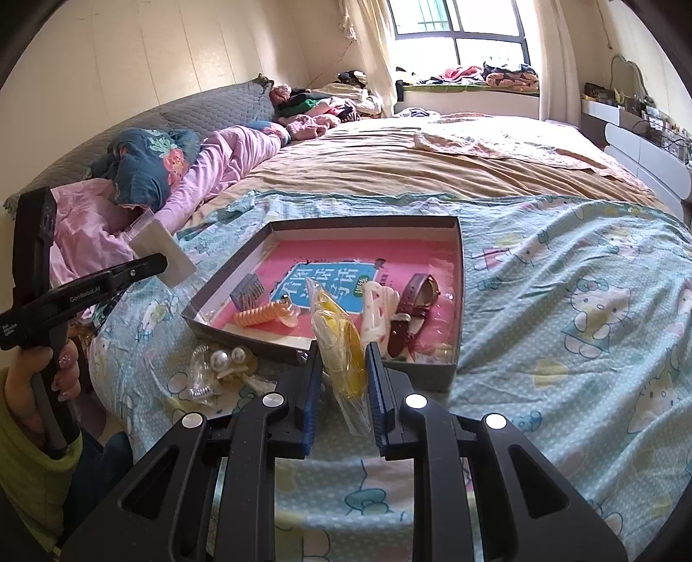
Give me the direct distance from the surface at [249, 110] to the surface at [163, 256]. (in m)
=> ~2.006 m
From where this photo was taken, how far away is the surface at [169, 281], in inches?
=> Maybe 9.0 in.
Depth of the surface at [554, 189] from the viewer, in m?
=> About 0.402 m.
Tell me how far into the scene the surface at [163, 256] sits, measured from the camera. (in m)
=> Looks like 0.205 m.
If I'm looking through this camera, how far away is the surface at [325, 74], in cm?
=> Somewhere near 221.8 cm.
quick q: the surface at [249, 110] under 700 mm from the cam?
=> no
